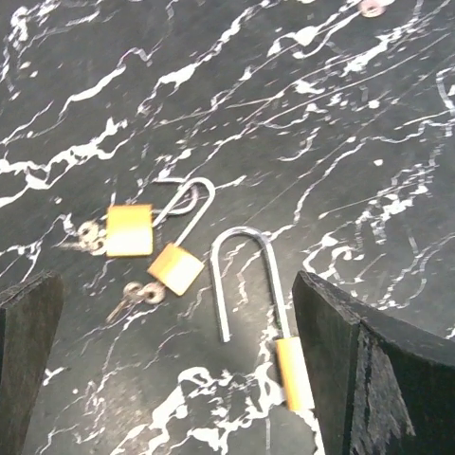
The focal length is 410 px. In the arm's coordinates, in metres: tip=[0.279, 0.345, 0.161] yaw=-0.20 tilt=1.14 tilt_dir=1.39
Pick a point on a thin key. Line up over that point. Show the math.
Thin key: at (131, 294)
Where the gripper would land: (193, 311)
Offset right in the picture ≈ -0.044 m
Offset up in the picture ≈ 0.012 m
Picture right, in the arm's axes = (cos(yaw), sin(yaw)) = (cos(-0.20), sin(-0.20)) = (0.980, -0.199)
Picture up, in the arm's axes = (-sin(yaw), cos(yaw)) = (0.199, 0.980)
Move = offset right × picture right + offset up × picture up = -0.044 × (0.980, -0.199) + 0.012 × (0.199, 0.980) = (-0.041, 0.021) m
Goal = tip + move = (0.279, 0.345) + (-0.041, 0.021) = (0.238, 0.366) m
Distance to move = √((-0.041)² + 0.021²) = 0.046 m
Lined up before moving (within 0.02 m)? 0.046 ≥ 0.02, so no
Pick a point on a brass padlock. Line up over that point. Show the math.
Brass padlock: at (175, 267)
Where the gripper would land: (193, 311)
Offset right in the picture ≈ -0.012 m
Offset up in the picture ≈ 0.028 m
Picture right, in the arm's axes = (cos(yaw), sin(yaw)) = (cos(-0.20), sin(-0.20)) = (0.980, -0.199)
Picture up, in the arm's axes = (-sin(yaw), cos(yaw)) = (0.199, 0.980)
Move = offset right × picture right + offset up × picture up = -0.012 × (0.980, -0.199) + 0.028 × (0.199, 0.980) = (-0.006, 0.030) m
Goal = tip + move = (0.279, 0.345) + (-0.006, 0.030) = (0.273, 0.375) m
Distance to move = √((-0.006)² + 0.030²) = 0.031 m
Lined up before moving (within 0.02 m)? 0.031 ≥ 0.02, so no
